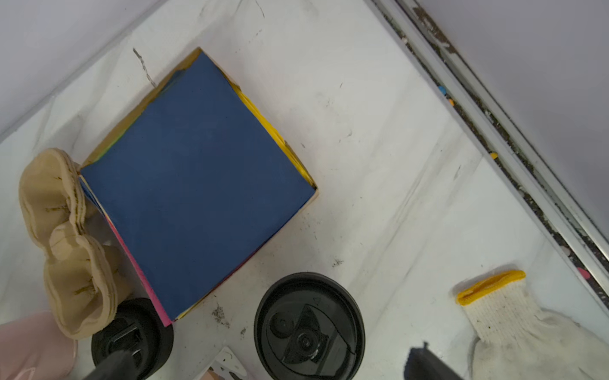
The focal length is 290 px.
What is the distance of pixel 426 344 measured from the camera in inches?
12.95

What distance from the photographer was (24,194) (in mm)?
325

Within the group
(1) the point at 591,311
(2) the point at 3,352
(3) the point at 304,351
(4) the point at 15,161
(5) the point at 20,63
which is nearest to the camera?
(3) the point at 304,351

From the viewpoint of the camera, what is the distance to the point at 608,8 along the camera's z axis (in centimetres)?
25.6

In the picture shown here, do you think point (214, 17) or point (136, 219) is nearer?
point (136, 219)

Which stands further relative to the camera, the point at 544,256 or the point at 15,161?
the point at 15,161

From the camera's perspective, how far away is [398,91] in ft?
1.187

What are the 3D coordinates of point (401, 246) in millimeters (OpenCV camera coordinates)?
(106, 60, 342)

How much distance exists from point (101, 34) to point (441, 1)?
0.460 metres

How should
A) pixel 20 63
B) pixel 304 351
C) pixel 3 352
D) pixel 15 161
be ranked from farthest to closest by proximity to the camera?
1. pixel 15 161
2. pixel 20 63
3. pixel 3 352
4. pixel 304 351

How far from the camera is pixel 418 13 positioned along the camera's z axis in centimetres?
41.6

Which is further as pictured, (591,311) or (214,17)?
(214,17)

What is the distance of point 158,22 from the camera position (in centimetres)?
39.0

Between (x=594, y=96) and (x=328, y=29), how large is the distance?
266 millimetres

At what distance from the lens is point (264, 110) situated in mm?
367

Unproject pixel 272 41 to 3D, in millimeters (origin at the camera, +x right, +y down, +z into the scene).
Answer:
(-44, -178, 378)

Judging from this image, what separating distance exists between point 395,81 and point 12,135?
0.548 meters

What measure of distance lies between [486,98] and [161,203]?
0.413 meters

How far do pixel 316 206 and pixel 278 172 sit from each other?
0.070m

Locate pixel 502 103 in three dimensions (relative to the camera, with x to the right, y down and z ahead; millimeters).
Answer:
(239, -98, 396)

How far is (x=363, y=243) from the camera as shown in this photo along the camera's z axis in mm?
344

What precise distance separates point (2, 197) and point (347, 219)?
19.74 inches

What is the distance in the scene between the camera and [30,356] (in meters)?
0.282
